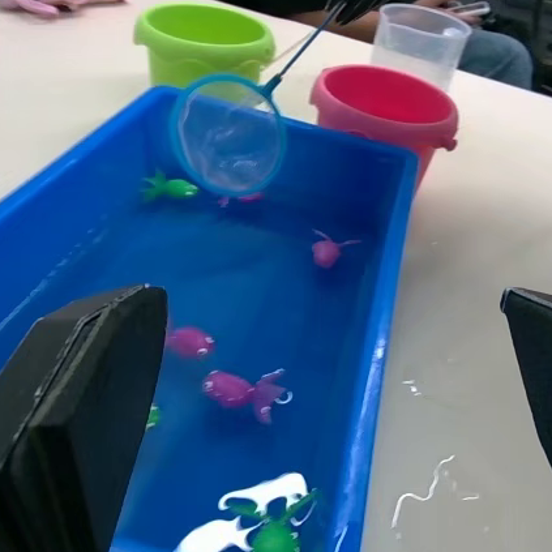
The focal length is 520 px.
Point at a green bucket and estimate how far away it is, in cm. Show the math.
Position in the image: (184, 50)
Opposite edges: (146, 45), (274, 45)
Size in pixels = 274 - 146 = 128 px
True size ≈ 10.8 cm
Depth = focal length × true size / size in pixels = 520 × 10.8 / 128 = 43.9 cm
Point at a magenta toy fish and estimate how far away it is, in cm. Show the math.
Position in the image: (225, 386)
Opposite edges: (209, 398), (280, 396)
Size in pixels = √((280 - 209)² + (398 - 396)²) = 71 px
True size ≈ 3.4 cm
Depth = focal length × true size / size in pixels = 520 × 3.4 / 71 = 24.9 cm
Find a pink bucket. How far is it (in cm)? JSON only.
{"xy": [390, 106], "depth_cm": 46.0}
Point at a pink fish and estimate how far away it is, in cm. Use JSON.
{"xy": [187, 341], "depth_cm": 26.9}
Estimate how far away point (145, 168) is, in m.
0.359
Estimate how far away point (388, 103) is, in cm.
45.9
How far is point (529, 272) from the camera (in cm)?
40.2
